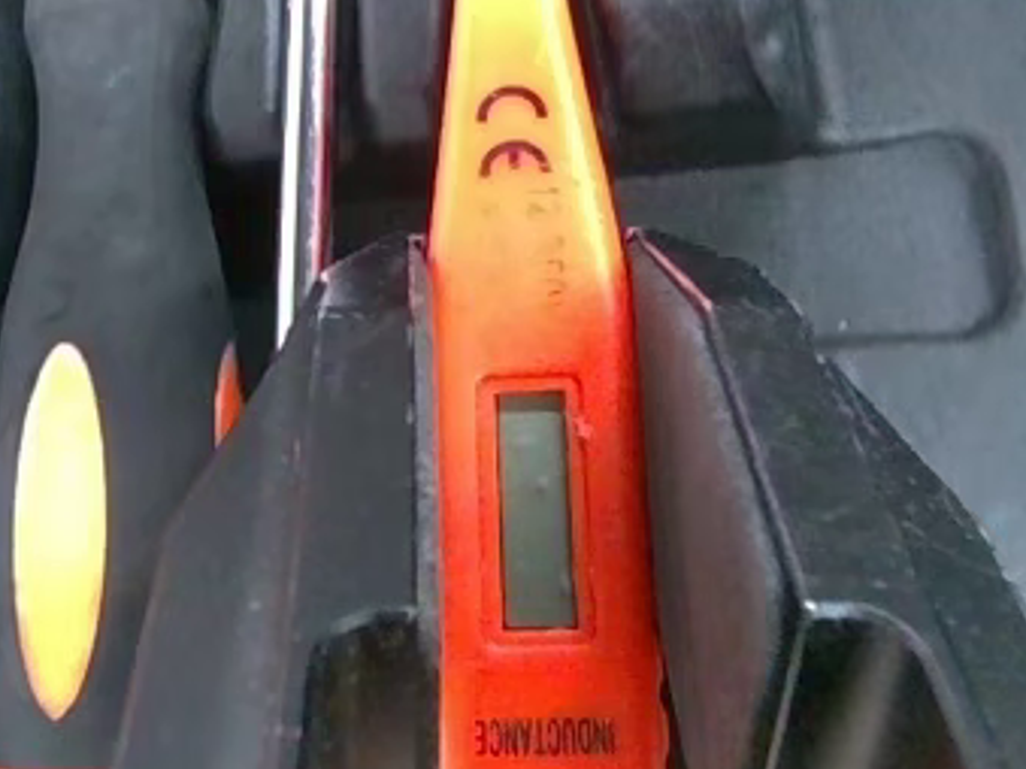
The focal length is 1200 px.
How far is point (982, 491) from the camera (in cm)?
10.3
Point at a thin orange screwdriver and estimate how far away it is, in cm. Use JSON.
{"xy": [506, 361], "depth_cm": 9.0}
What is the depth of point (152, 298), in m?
0.112
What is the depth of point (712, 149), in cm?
11.3
